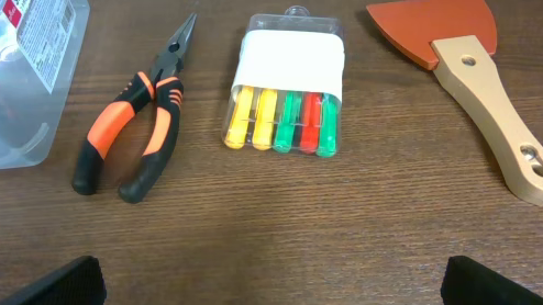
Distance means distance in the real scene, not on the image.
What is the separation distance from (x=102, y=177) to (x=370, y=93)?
0.188 m

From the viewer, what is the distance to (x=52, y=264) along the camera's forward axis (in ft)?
0.626

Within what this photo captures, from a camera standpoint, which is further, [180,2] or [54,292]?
[180,2]

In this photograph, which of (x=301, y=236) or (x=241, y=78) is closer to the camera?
(x=301, y=236)

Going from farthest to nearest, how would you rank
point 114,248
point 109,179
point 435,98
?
point 435,98, point 109,179, point 114,248

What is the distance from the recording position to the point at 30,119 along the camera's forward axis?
8.29 inches

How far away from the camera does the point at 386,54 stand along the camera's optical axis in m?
0.275

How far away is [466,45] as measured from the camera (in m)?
0.256

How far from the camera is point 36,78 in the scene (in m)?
0.213

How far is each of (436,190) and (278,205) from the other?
0.095m

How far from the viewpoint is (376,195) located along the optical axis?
212 mm

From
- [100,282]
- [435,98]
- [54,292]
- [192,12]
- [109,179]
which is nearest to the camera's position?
[54,292]

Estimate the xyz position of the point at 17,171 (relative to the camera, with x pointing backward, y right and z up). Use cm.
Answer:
(-22.1, -16.0, -1.2)

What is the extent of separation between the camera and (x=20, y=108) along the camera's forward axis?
0.200 meters

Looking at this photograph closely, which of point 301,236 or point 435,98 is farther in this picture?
point 435,98

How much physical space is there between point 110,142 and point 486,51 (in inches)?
10.55

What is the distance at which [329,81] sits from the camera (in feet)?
0.731

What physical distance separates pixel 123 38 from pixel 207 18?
7.1 centimetres

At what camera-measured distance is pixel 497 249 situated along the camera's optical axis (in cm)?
19.5

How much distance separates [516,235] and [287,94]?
0.152m

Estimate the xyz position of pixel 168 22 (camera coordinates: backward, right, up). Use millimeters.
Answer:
(-297, -87, 110)

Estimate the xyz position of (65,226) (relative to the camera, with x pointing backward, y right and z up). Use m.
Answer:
(-0.202, -0.118, -0.042)

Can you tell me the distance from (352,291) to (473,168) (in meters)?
0.111
